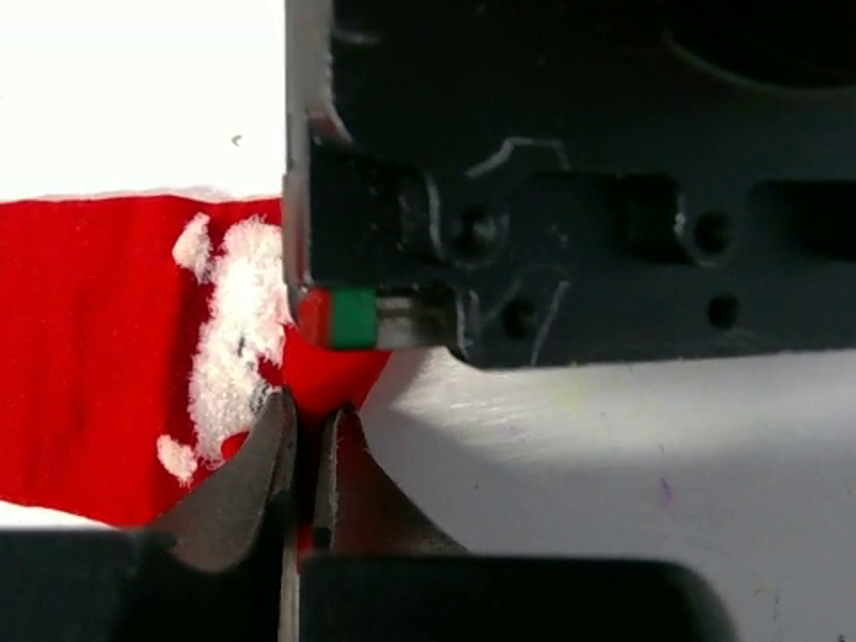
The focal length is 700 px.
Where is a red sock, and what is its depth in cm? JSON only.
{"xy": [72, 358], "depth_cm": 17.0}
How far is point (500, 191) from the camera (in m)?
0.049
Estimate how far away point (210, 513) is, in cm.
8.4
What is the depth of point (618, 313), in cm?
6.1
